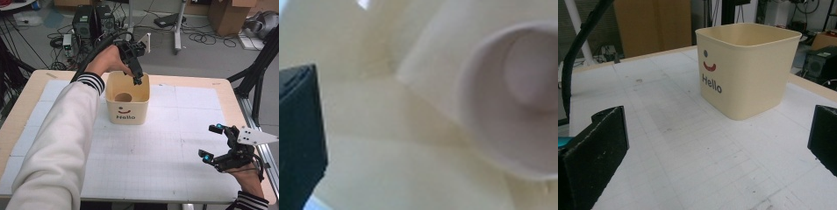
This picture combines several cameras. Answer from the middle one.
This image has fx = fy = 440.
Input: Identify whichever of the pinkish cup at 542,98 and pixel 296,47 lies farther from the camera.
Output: In this photo, of the pinkish cup at 542,98 and pixel 296,47, the more distant one is the pinkish cup at 542,98.
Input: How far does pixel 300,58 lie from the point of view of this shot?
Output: From where the picture was taken, pixel 300,58 is about 18.1 centimeters away.
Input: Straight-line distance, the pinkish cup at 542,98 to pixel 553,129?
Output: A string stretched from the pinkish cup at 542,98 to pixel 553,129 would measure 2.0 centimeters.
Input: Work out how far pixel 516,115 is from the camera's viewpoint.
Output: The camera depth at pixel 516,115 is 28.1 centimeters.
